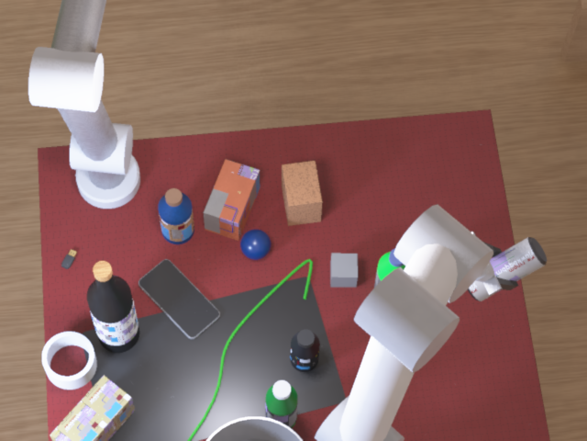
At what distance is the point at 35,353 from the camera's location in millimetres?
3524

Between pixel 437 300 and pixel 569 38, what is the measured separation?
1.855 meters

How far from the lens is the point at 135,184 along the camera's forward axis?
281.8 cm

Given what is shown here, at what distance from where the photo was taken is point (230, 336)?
2724 mm

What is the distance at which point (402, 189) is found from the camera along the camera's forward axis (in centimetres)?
285.8

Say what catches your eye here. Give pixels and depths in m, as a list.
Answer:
- ball [255,244]: 2.747 m

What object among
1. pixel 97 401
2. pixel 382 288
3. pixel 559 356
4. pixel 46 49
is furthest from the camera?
pixel 559 356

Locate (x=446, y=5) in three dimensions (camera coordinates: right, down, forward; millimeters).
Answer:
(401, -562, 3939)

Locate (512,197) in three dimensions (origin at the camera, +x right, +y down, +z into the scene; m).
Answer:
(0.541, -0.056, 3.710)

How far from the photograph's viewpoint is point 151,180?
2.858 metres

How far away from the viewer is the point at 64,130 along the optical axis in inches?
148.37

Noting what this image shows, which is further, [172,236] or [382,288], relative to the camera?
[172,236]

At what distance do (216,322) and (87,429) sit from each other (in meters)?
0.319

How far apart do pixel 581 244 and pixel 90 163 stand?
1.445 metres

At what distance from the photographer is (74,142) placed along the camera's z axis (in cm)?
268.5

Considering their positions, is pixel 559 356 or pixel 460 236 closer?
pixel 460 236

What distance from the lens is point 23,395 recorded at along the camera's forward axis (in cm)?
348.1

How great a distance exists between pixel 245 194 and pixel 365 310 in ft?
2.370
